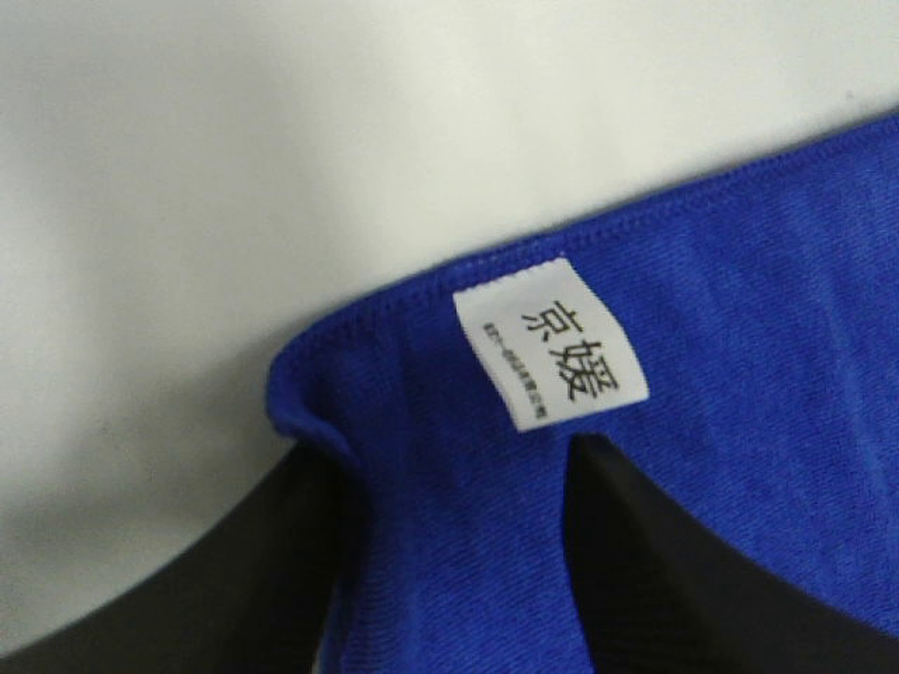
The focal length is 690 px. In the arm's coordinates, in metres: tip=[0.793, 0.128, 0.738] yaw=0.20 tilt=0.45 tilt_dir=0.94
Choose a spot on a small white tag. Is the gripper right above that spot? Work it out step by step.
Small white tag: pixel (554, 350)
Spot straight below the gripper: (434, 477)
Gap right in the image ≈ 0.022 m
Gap up in the image ≈ 0.023 m
Image right, in the arm's axes = (cos(yaw), sin(yaw)) = (cos(0.20), sin(0.20)) = (0.980, 0.199)
Image up, in the arm's axes = (-sin(yaw), cos(yaw)) = (-0.199, 0.980)
Move = gap right × image right + gap up × image up = 0.022 × (0.980, 0.199) + 0.023 × (-0.199, 0.980) = (0.017, 0.027) m
Target = tip + move = (0.793, 0.128) + (0.017, 0.027) = (0.810, 0.155) m
Length of the move = √(0.017² + 0.027²) = 0.032 m
Lined up (within 0.02 m)? 0.032 ≥ 0.02, so no
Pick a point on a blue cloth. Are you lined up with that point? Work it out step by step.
Blue cloth: pixel (747, 281)
Spot straight below the gripper: (434, 477)
Gap right in the image ≈ 0.074 m
Gap up in the image ≈ 0.037 m
Image right, in the arm's axes = (cos(yaw), sin(yaw)) = (cos(0.20), sin(0.20)) = (0.980, 0.199)
Image up, in the arm's axes = (-sin(yaw), cos(yaw)) = (-0.199, 0.980)
Move = gap right × image right + gap up × image up = 0.074 × (0.980, 0.199) + 0.037 × (-0.199, 0.980) = (0.065, 0.051) m
Target = tip + move = (0.793, 0.128) + (0.065, 0.051) = (0.858, 0.179) m
Length of the move = √(0.065² + 0.051²) = 0.083 m
Lined up (within 0.02 m)? 0.083 ≥ 0.02, so no
